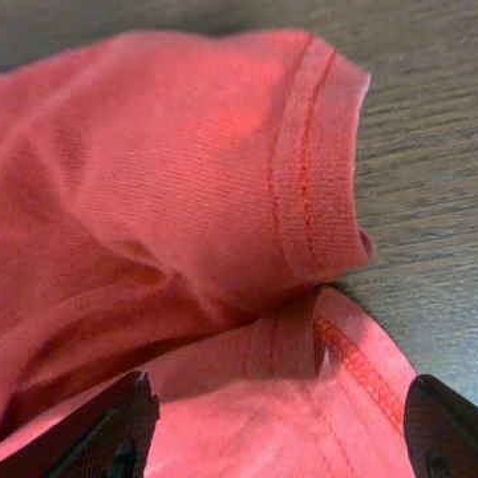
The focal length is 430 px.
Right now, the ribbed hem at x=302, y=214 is 4 centimetres from the gripper tips.
